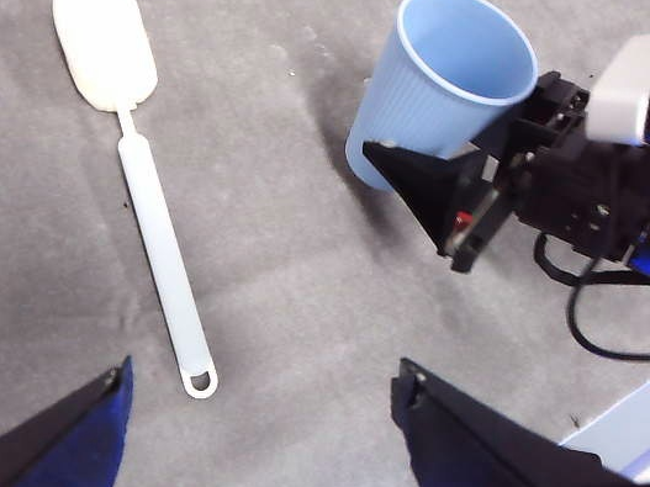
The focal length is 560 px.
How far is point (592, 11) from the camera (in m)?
0.59
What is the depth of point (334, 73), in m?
0.46
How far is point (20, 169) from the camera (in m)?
0.35
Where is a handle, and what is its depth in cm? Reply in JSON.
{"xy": [174, 290], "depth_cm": 32.1}
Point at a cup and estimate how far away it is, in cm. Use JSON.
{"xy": [456, 64], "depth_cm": 35.5}
